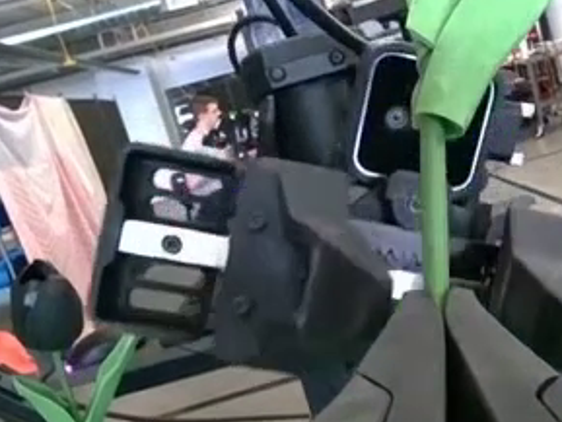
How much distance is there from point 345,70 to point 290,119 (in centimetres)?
3.0

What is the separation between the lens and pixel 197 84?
5181mm

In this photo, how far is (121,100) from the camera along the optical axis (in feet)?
17.017

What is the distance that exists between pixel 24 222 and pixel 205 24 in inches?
84.75

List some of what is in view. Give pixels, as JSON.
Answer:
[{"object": "green stem", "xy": [428, 96]}]

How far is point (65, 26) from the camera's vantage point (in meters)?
5.034

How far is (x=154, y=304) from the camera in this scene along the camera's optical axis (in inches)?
7.36

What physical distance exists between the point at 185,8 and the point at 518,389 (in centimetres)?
533.5

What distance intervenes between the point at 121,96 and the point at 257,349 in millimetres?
5250

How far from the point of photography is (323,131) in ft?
0.820

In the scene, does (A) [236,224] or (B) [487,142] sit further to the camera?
(B) [487,142]

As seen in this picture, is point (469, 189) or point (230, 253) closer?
point (230, 253)

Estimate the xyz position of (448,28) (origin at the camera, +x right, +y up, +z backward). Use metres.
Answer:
(0.029, 0.031, -0.105)

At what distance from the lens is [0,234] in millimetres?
4769

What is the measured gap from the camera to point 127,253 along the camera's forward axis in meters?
0.185

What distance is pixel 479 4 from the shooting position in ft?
0.337

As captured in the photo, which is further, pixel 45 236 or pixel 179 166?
pixel 45 236

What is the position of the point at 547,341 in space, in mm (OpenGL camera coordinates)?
(61, -30, -137)
